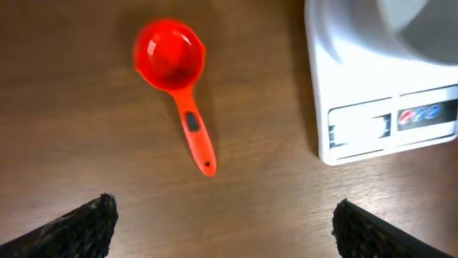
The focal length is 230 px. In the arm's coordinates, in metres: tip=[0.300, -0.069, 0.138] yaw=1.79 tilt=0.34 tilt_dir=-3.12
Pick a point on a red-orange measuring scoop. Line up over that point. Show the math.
Red-orange measuring scoop: pixel (169, 50)
Going straight down, the gripper lands at: (218, 143)
Error right in the picture ≈ -0.047 m
Error up in the picture ≈ 0.091 m
Picture right, in the arm's axes = (cos(yaw), sin(yaw)) = (cos(1.79), sin(1.79)) = (-0.217, 0.976)
Picture up, in the arm's axes = (-sin(yaw), cos(yaw)) = (-0.976, -0.217)
Move = error right × picture right + error up × picture up = -0.047 × (-0.217, 0.976) + 0.091 × (-0.976, -0.217) = (-0.079, -0.066) m
New position = tip + move = (0.300, -0.069) + (-0.079, -0.066) = (0.221, -0.135) m
Distance to move = √((-0.079)² + (-0.066)²) = 0.103 m
Lined up before moving (within 0.02 m)? 0.103 ≥ 0.02, so no
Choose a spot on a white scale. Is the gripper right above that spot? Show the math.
White scale: pixel (383, 51)
Going straight down, the gripper lands at: (218, 143)
Error right in the picture ≈ 0.134 m
Error up in the picture ≈ 0.088 m
Picture right, in the arm's axes = (cos(yaw), sin(yaw)) = (cos(1.79), sin(1.79)) = (-0.217, 0.976)
Picture up, in the arm's axes = (-sin(yaw), cos(yaw)) = (-0.976, -0.217)
Move = error right × picture right + error up × picture up = 0.134 × (-0.217, 0.976) + 0.088 × (-0.976, -0.217) = (-0.115, 0.112) m
New position = tip + move = (0.300, -0.069) + (-0.115, 0.112) = (0.185, 0.043) m
Distance to move = √((-0.115)² + 0.112²) = 0.161 m
Lined up (within 0.02 m)? 0.161 ≥ 0.02, so no
